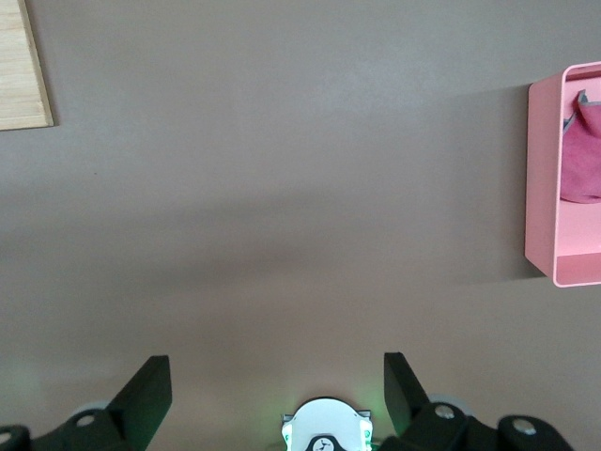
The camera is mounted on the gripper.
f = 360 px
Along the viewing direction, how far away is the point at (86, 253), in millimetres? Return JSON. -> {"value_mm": 692}
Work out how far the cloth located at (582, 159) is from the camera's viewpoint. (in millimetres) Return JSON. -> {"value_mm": 567}
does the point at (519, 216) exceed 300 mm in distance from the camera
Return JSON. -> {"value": true}
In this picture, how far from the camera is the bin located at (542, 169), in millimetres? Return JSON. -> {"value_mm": 562}
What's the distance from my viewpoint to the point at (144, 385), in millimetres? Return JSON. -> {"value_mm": 125}
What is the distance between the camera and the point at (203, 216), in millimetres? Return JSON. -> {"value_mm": 663}
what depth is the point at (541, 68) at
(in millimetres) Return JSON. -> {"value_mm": 575}
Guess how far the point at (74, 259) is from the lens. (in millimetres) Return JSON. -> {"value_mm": 697}
